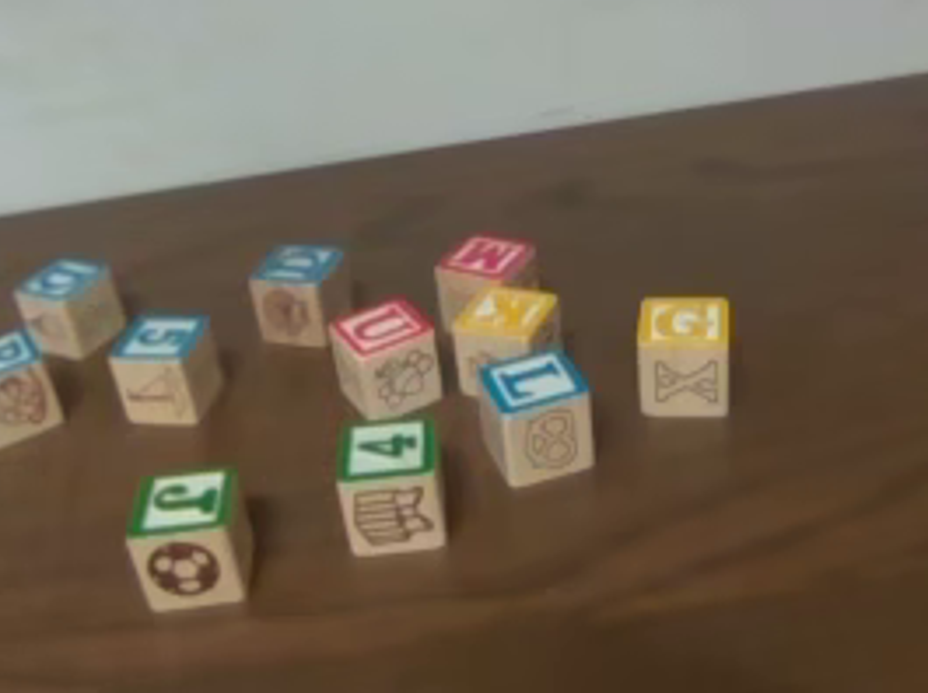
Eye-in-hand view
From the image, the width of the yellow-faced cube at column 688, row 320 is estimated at 0.03 metres.
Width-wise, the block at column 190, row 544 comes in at 0.04 metres.
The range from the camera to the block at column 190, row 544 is 0.33 metres.
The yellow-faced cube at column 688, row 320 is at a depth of 0.39 metres.
